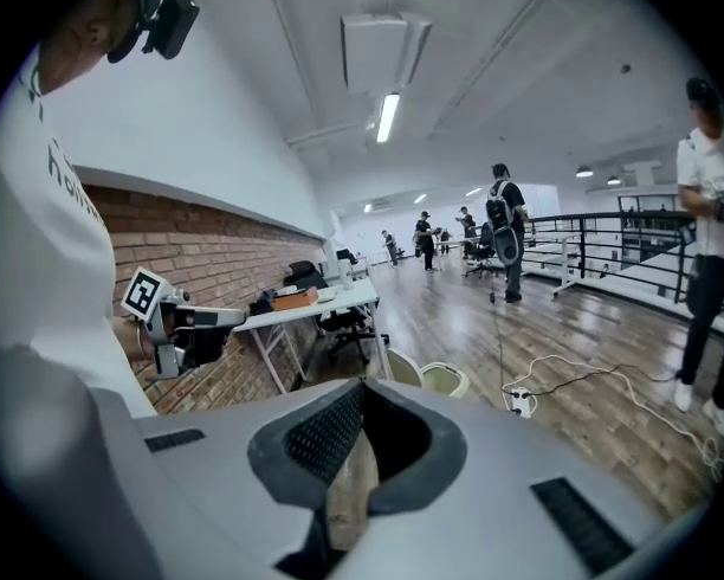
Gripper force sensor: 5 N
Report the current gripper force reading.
The gripper force reading is 5 N.
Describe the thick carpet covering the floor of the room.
The floor isn't carpeted; it has a wood-plank surface.
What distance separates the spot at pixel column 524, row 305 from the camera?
169 cm
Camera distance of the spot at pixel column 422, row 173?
367 cm
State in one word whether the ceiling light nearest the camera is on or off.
On
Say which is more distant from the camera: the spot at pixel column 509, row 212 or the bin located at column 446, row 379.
The spot at pixel column 509, row 212
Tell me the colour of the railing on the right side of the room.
The railing is black.
